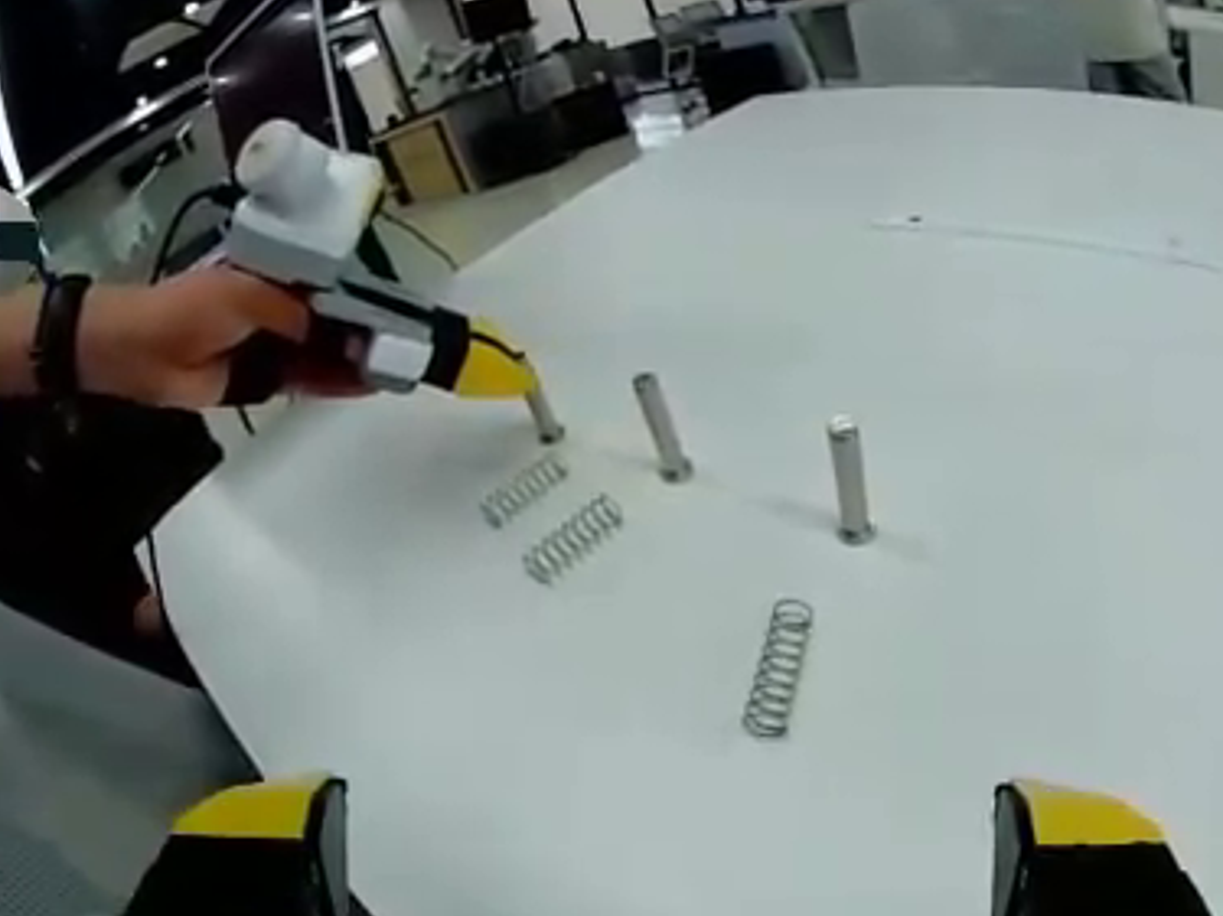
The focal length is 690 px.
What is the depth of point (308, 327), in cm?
30.6
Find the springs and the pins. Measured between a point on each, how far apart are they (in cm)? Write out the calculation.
Springs: pixel (572, 542), depth ≈ 33.8 cm
Pins: pixel (653, 422), depth ≈ 33.0 cm
Difference in the image plane ≈ 7.1 cm
Depth difference = 33.8 - 33.0 = 0.8 cm
Total distance = sqrt(difference in the image plane^2 + depth difference^2) = sqrt(7.1^2 + 0.8^2) = 7.1 cm
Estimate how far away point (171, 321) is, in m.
0.264
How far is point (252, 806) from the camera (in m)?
0.088
